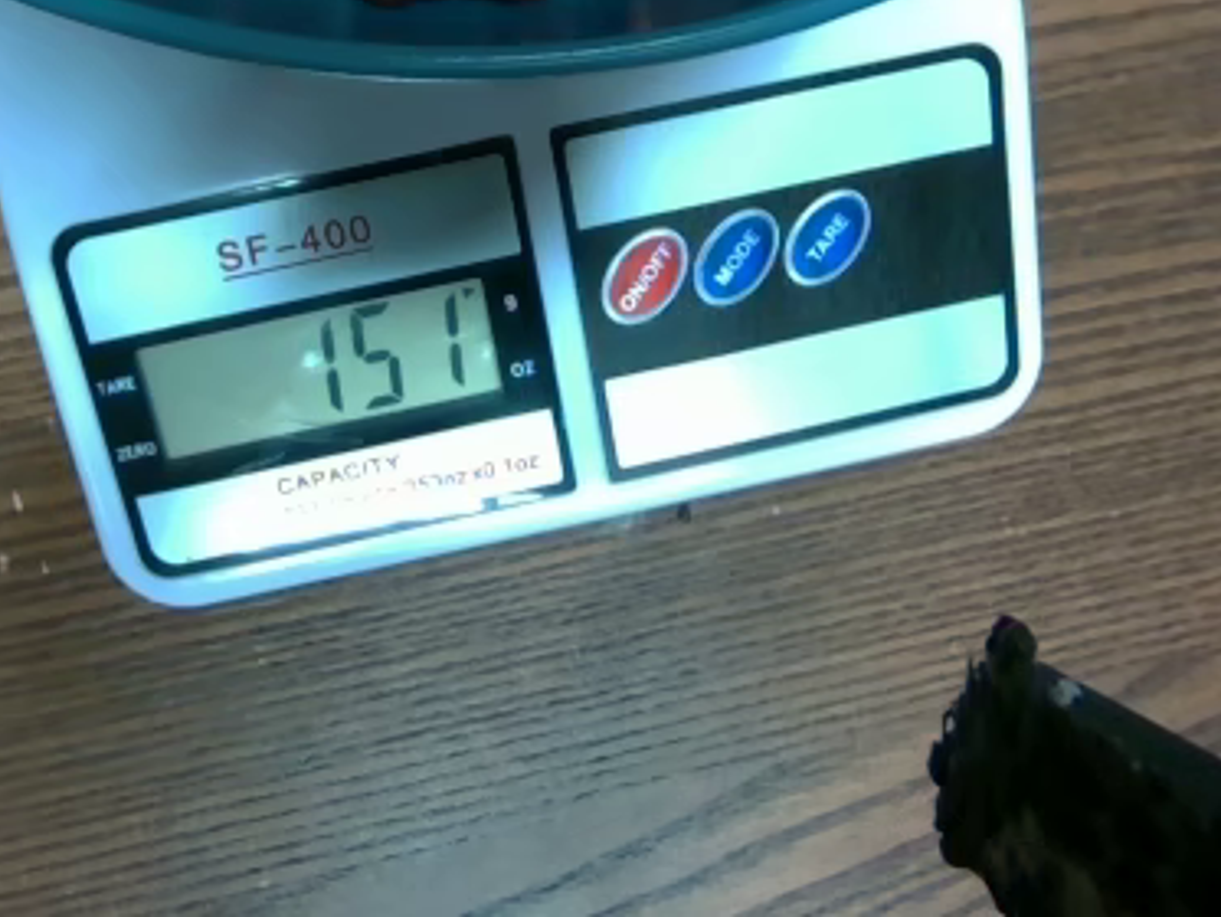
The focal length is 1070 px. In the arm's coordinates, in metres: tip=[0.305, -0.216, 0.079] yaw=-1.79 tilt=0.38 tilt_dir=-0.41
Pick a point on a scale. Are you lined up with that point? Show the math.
Scale: at (450, 316)
Spot straight below the gripper: (430, 507)
Gap right in the picture ≈ 0.002 m
Gap up in the picture ≈ 0.030 m
Picture right, in the arm's axes = (cos(yaw), sin(yaw)) = (cos(-1.79), sin(-1.79)) = (-0.217, -0.976)
Picture up, in the arm's axes = (-sin(yaw), cos(yaw)) = (0.976, -0.217)
Move = gap right × picture right + gap up × picture up = 0.002 × (-0.217, -0.976) + 0.030 × (0.976, -0.217) = (0.029, -0.008) m
New position = tip + move = (0.305, -0.216) + (0.029, -0.008) = (0.334, -0.224) m
Length of the move = √(0.029² + (-0.008)²) = 0.030 m
Lined up (within 0.02 m)? 0.030 ≥ 0.02, so no
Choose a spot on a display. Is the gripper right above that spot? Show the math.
Display: at (371, 358)
Spot straight below the gripper: (430, 507)
Gap right in the picture ≈ -0.009 m
Gap up in the picture ≈ 0.024 m
Picture right, in the arm's axes = (cos(yaw), sin(yaw)) = (cos(-1.79), sin(-1.79)) = (-0.217, -0.976)
Picture up, in the arm's axes = (-sin(yaw), cos(yaw)) = (0.976, -0.217)
Move = gap right × picture right + gap up × picture up = -0.009 × (-0.217, -0.976) + 0.024 × (0.976, -0.217) = (0.025, 0.004) m
New position = tip + move = (0.305, -0.216) + (0.025, 0.004) = (0.330, -0.212) m
Length of the move = √(0.025² + 0.004²) = 0.025 m
Lined up (within 0.02 m)? 0.025 ≥ 0.02, so no
